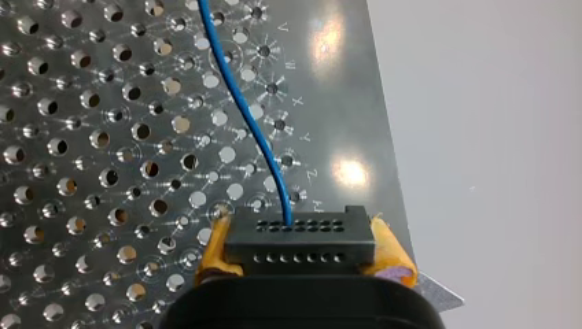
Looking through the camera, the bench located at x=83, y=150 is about 8.1 inches away.
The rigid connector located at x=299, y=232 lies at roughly 4.5 inches from the camera.
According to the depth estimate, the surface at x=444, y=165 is 9.8 inches from the camera.
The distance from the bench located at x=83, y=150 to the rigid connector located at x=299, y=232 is 5.7 inches.
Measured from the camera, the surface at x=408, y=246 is 9.4 inches away.
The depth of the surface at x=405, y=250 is 9.4 inches.
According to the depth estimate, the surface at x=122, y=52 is 8.2 inches from the camera.
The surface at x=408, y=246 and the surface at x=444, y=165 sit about 2.1 inches from each other.
